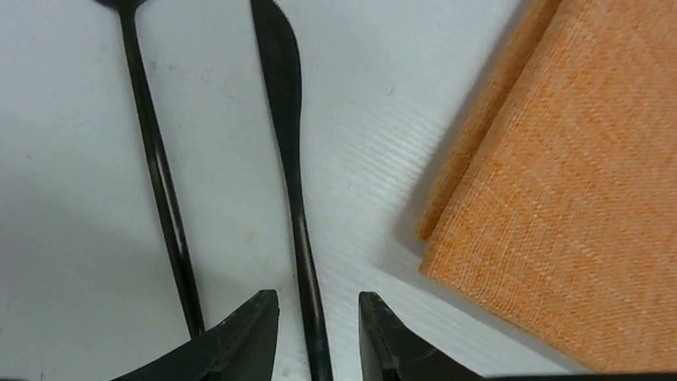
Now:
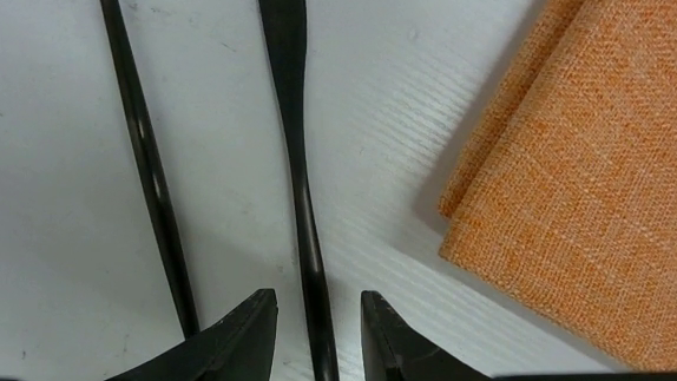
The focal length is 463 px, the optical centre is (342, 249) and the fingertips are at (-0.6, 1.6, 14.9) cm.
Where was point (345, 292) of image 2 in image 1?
[338, 309]
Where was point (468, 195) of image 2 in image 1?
[442, 221]
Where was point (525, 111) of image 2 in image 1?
[484, 152]
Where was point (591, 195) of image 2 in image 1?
[539, 219]
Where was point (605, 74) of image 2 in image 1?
[544, 123]
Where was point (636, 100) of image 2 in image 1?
[569, 143]
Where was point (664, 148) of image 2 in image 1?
[593, 180]
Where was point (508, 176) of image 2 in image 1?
[473, 205]
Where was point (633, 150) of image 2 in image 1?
[570, 182]
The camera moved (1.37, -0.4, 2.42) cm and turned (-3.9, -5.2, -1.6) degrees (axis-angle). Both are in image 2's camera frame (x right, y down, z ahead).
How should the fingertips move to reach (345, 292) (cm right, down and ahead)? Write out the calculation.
Same point in image 1: (338, 309)
Lens distortion: small
Without the rotation = (338, 309) rotated by (3.9, 5.2, 1.6) degrees = (379, 278)
Parallax in x = 379 - 345 = 34 px
Pixels from centre = 379 - 342 = 37 px
Depth = (focal length * move right - pixels from centre * move ahead) / parallax = (463 * 1.37 - 37 * 2.42) / 34 = (634.31 - 89.54) / 34 = 544.77 / 34 = 16.0 cm
Right of the camera = (x - centre x) * depth / focal length = (345 - 342) * 16.0 / 463 = 0.1 cm
Down from the camera = (y - centre y) * depth / focal length = (292 - 249) * 16.0 / 463 = 1.5 cm
From the fingertips = (right, down, depth) - fingertips = (0.1, 1.5, 16.0) - (-0.6, 1.6, 14.9) = (0.7, -0.1, 1.1) cm
Would the fingertips close on that exact spot? maybe
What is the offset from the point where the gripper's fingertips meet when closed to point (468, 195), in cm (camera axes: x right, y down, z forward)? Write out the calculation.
Same point in image 1: (442, 221)
Lens distortion: small
Without the rotation = (442, 221) rotated by (3.9, 5.2, 1.6) degrees = (489, 192)
Parallax in x = 489 - 468 = 21 px
Pixels from centre = 489 - 342 = 147 px
Depth = (focal length * move right - pixels from centre * move ahead) / parallax = (463 * 1.37 - 147 * 2.42) / 21 = (634.31 - 355.74) / 21 = 278.57 / 21 = 13.3 cm
Right of the camera = (x - centre x) * depth / focal length = (468 - 342) * 13.3 / 463 = 3.6 cm
Down from the camera = (y - centre y) * depth / focal length = (195 - 249) * 13.3 / 463 = -1.6 cm
From the fingertips = (right, down, depth) - fingertips = (3.6, -1.6, 13.3) - (-0.6, 1.6, 14.9) = (4.2, -3.2, -1.6) cm
Would the fingertips close on that exact spot? no
